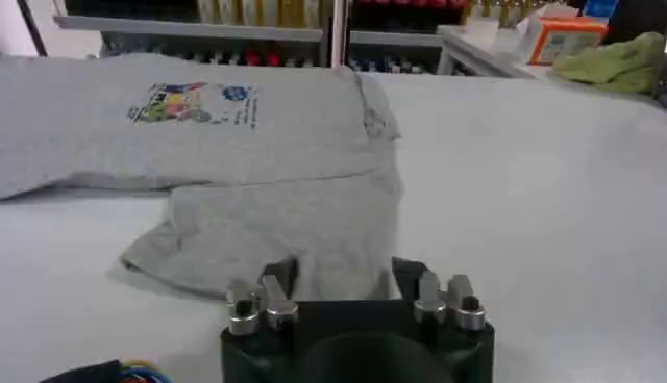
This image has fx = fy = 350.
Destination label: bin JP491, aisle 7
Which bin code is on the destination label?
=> Bin JP491
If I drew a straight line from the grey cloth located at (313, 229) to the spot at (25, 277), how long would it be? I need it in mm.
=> 172
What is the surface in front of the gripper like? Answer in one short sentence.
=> It is a smooth white tabletop.
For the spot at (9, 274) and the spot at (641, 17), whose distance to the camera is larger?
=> spot at (641, 17)
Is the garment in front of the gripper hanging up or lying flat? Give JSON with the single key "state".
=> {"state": "lying flat"}
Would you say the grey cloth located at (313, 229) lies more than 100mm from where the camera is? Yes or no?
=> Yes
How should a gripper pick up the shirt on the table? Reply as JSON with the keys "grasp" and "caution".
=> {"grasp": "pinch an edge of the fabric and lift slowly", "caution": "avoid dragging or snagging the cloth"}
